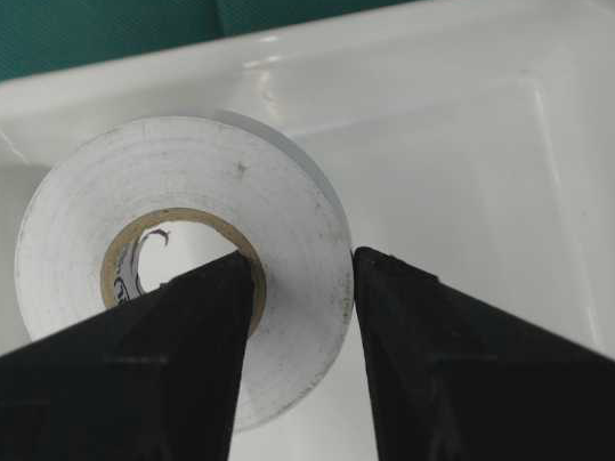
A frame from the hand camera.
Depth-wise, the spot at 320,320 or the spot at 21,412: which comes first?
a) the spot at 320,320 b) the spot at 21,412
b) the spot at 21,412
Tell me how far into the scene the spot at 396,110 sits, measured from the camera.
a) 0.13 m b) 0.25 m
b) 0.25 m
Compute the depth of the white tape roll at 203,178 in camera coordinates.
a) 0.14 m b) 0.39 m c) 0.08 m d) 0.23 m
a) 0.14 m
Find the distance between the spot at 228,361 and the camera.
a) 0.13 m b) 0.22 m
a) 0.13 m
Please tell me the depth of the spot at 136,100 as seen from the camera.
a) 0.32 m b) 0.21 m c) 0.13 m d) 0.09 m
b) 0.21 m
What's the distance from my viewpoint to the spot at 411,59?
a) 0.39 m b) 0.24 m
b) 0.24 m
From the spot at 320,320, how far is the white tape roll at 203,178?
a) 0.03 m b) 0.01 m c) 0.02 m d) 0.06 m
a) 0.03 m
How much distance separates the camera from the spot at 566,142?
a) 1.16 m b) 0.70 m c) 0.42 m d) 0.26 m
d) 0.26 m
